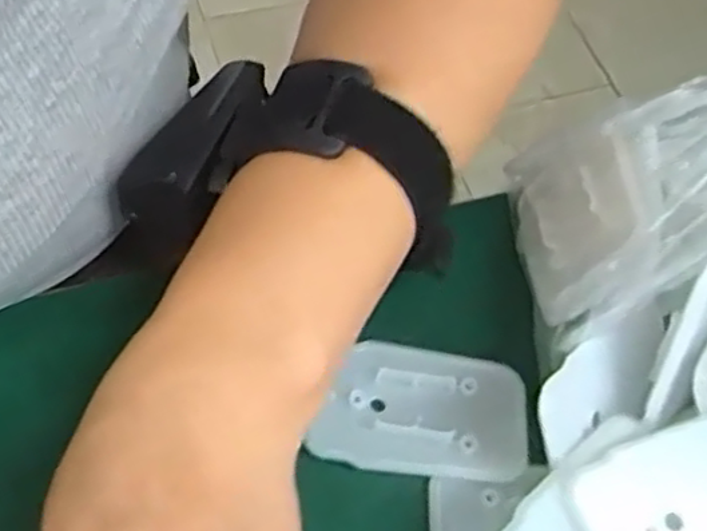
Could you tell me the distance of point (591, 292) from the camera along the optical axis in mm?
254

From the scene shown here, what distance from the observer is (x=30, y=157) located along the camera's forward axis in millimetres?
174

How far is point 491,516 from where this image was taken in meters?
0.257

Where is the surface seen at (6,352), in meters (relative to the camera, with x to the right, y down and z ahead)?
(-0.121, 0.030, 0.267)

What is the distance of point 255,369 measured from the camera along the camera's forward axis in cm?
21.1

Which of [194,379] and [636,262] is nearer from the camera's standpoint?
[194,379]

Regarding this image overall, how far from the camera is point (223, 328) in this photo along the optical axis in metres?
0.216

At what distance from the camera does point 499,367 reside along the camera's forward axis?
0.913 feet

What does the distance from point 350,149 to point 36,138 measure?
0.094 m

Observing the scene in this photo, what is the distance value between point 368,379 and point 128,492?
0.105m

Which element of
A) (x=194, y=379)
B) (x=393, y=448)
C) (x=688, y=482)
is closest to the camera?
(x=194, y=379)

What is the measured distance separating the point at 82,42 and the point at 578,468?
0.561 feet

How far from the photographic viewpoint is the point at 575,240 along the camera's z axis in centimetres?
27.3

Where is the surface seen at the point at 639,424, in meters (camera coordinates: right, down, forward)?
(0.082, 0.047, 0.250)

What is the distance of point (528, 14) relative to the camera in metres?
0.277

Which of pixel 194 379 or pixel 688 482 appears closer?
pixel 194 379

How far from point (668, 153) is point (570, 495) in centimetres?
11.5

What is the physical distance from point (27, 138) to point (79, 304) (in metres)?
0.117

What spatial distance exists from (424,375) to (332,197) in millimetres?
75

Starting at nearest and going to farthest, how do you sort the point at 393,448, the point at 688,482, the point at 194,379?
1. the point at 194,379
2. the point at 688,482
3. the point at 393,448

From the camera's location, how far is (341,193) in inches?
9.25

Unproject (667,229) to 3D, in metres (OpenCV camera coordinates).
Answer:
(0.088, -0.010, 0.250)
